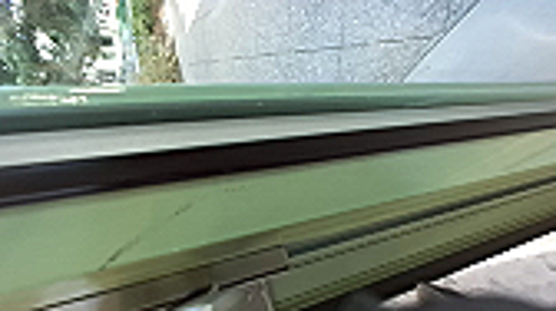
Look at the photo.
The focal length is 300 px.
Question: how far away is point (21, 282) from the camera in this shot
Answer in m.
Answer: 0.136 metres

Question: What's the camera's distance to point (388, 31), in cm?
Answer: 117.5 centimetres

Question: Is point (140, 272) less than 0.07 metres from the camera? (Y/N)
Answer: N

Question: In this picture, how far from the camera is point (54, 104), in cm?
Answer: 15.7 centimetres

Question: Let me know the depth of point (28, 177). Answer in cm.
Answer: 13.5 centimetres

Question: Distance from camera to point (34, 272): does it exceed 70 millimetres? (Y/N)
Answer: Y

